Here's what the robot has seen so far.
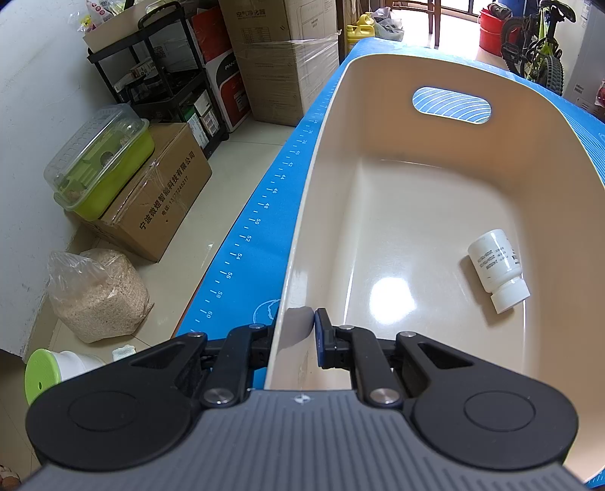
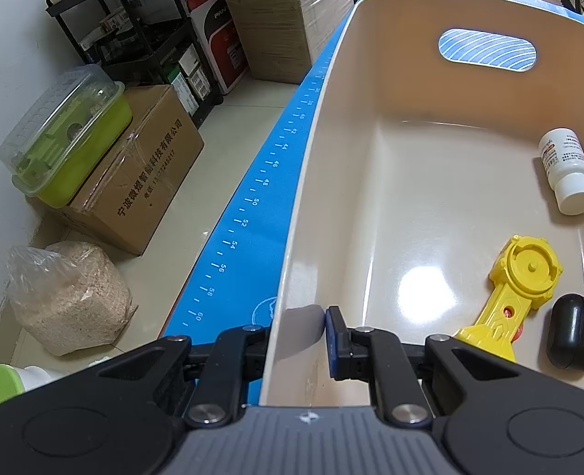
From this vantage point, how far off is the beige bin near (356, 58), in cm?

18.2

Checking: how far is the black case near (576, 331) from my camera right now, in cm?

14.5

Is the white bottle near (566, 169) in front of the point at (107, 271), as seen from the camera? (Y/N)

Y

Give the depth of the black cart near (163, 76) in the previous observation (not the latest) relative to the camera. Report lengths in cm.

67.4

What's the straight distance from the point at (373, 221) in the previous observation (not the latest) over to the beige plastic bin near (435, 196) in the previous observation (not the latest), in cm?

7.1

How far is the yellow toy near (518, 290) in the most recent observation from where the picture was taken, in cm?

17.1

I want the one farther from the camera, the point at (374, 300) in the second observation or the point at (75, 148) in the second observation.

point at (75, 148) in the second observation

